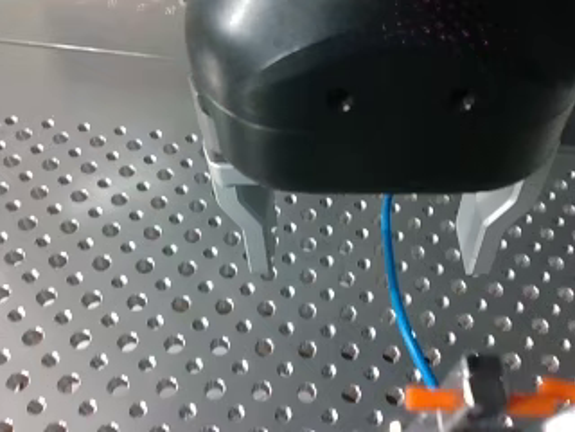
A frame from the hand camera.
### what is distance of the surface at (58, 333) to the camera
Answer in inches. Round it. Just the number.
10

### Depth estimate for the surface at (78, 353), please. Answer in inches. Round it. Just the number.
10

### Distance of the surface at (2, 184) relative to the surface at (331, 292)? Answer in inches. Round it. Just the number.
7

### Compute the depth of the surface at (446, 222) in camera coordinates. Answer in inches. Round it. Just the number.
12

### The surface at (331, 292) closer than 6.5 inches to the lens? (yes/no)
No.

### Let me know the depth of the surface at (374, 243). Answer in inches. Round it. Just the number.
12

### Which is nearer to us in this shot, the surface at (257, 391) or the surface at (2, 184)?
surface at (257, 391)

